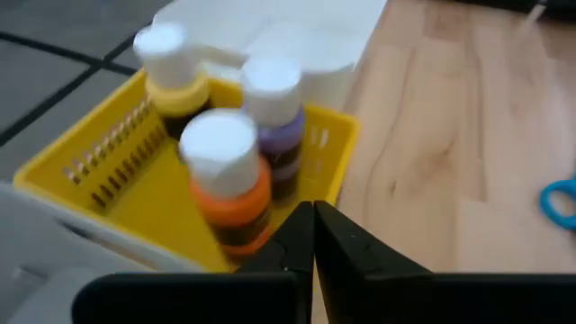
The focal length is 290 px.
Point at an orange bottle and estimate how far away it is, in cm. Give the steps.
Position in the image: (229, 187)
Endpoints: (192, 197), (270, 172)
Span in pixels = √((270 − 192)² + (197 − 172)²) = 82 px
Physical span ≈ 3.2 cm
Depth = focal length × physical span ÷ span in pixels = 290 × 3.2 ÷ 82 = 11.3 cm
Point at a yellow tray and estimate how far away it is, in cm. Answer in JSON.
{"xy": [81, 162], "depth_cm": 17.1}
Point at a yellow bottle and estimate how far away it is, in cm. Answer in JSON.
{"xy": [174, 76], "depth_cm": 14.6}
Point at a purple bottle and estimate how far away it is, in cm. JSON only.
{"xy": [275, 121], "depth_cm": 13.2}
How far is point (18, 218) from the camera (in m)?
0.132
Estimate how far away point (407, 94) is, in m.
0.274
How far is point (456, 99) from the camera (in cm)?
27.0
